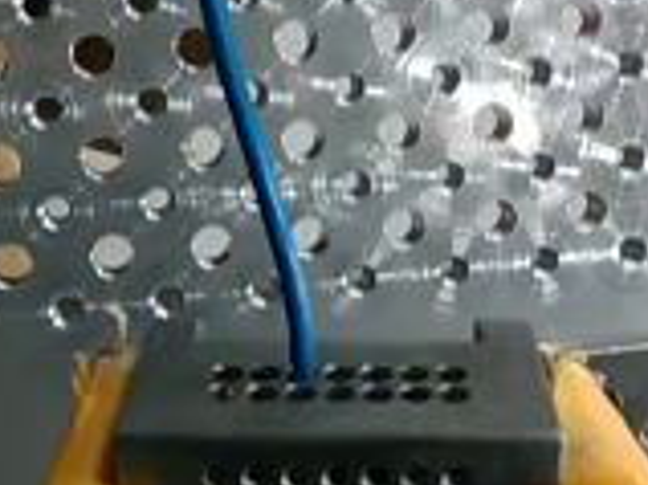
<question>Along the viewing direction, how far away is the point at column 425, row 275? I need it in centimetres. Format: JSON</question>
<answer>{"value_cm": 25.6}</answer>
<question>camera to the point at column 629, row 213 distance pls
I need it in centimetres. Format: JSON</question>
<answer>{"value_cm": 26.2}</answer>
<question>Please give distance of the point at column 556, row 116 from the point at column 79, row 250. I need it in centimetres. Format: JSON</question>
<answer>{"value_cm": 10.2}</answer>
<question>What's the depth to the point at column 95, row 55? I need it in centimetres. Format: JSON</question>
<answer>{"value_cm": 23.8}</answer>
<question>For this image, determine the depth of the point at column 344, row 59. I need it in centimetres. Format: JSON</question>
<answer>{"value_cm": 24.5}</answer>
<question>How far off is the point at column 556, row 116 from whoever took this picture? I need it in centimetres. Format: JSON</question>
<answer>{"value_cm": 25.6}</answer>
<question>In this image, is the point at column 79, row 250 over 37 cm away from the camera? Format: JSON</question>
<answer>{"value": false}</answer>
